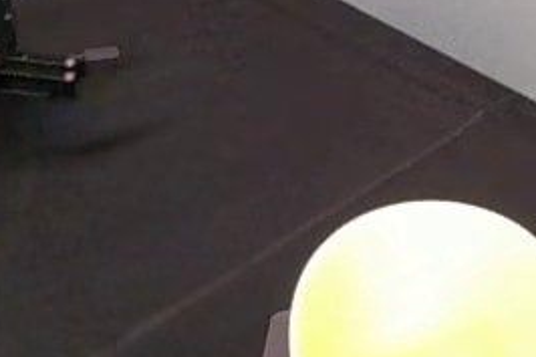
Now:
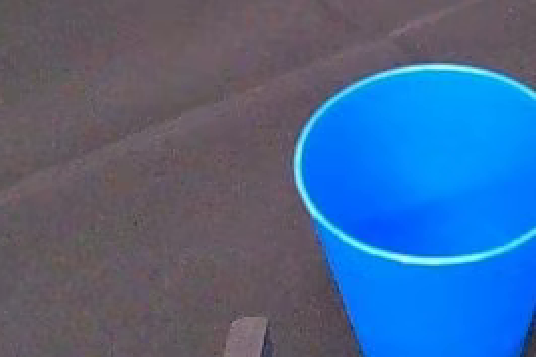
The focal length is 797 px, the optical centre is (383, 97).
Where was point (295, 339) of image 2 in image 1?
out of view
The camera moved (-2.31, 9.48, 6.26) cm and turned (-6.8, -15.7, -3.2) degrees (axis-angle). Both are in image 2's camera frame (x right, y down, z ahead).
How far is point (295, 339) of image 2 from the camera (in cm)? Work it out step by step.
In image 1: out of view, so can't triangulate
Depth by eye ≈ 24.0 cm
